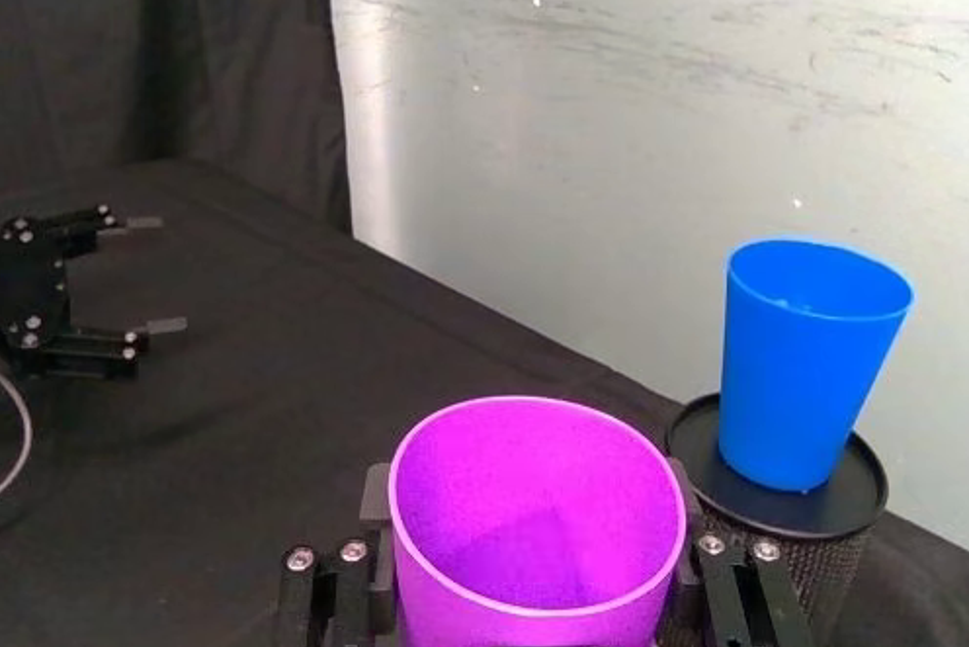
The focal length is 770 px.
Physically, the blue cup at pixel x=813, y=327 is about 96 mm in length.
The nearer to the camera, of the purple cup at pixel x=536, y=511 and the blue cup at pixel x=813, y=327, is the purple cup.
In the real scene, the purple cup at pixel x=536, y=511 and the blue cup at pixel x=813, y=327 are separated by 137 mm, point to point.
